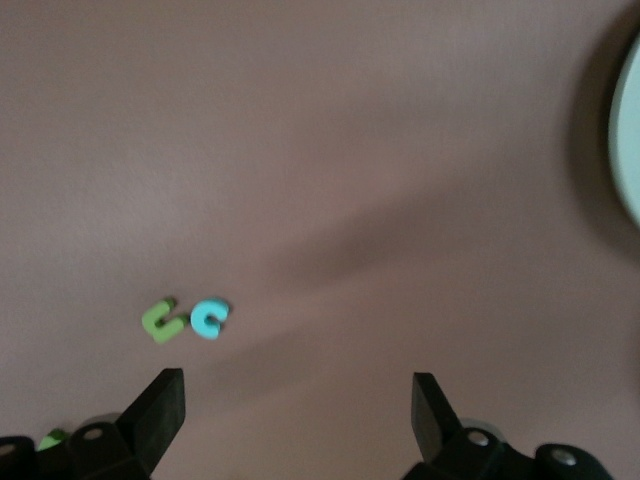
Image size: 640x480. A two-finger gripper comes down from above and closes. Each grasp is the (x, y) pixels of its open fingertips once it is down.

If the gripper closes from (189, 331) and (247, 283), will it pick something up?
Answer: No

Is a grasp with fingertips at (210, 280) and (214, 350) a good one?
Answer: Yes

